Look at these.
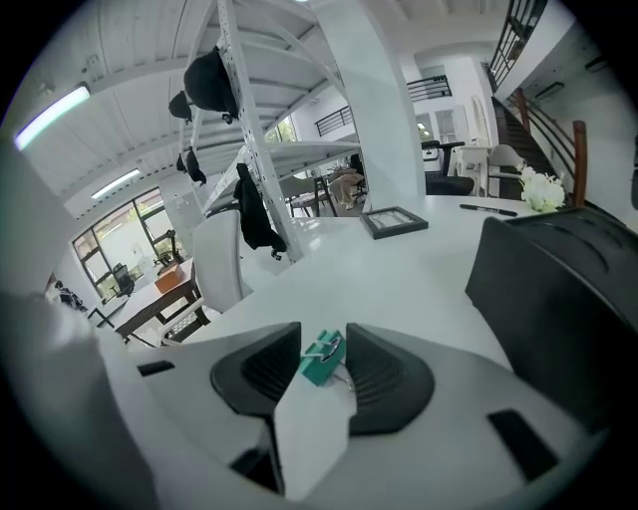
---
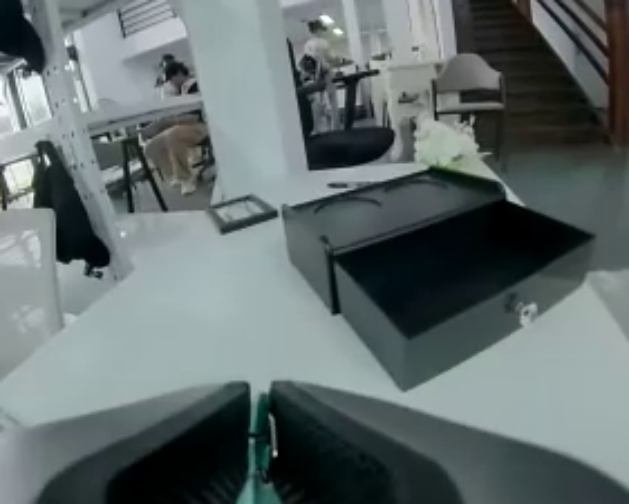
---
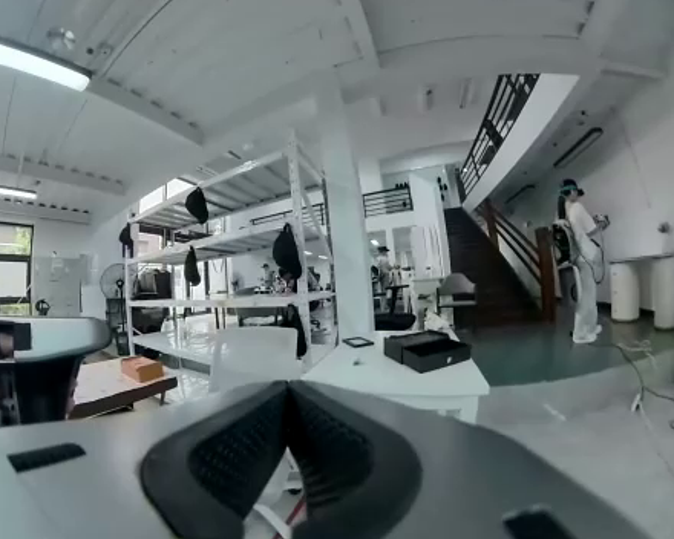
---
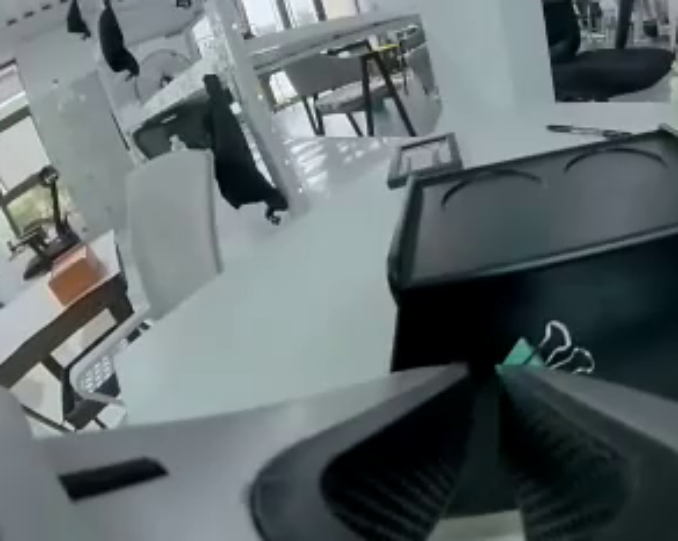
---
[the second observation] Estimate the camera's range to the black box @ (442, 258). 37.7 centimeters
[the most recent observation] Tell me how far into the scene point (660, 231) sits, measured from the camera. 13.5 centimeters
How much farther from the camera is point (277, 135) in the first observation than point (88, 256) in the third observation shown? 213.5 centimeters
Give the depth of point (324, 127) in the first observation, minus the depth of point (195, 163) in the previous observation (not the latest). 287.1 centimeters
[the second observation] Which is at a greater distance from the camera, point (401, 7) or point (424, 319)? Point (401, 7)
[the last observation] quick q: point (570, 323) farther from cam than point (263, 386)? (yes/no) No
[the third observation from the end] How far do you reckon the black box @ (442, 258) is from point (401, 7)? 415.7 centimeters
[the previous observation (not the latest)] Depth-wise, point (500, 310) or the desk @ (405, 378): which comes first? The desk @ (405, 378)
